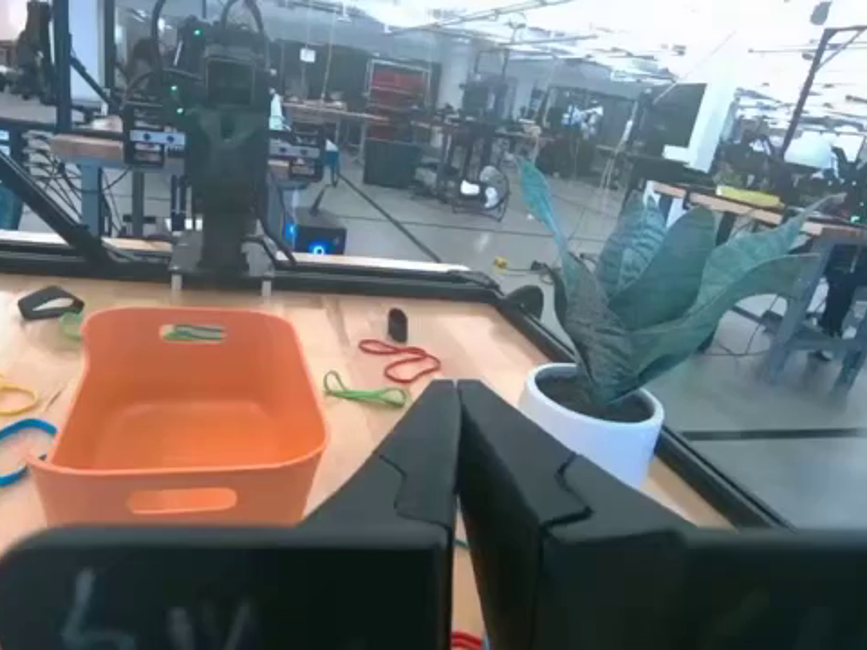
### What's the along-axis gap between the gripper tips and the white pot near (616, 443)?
23.7 cm

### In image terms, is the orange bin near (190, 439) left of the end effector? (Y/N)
Y

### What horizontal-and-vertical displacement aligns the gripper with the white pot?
13.6 cm to the right / 15.3 cm down

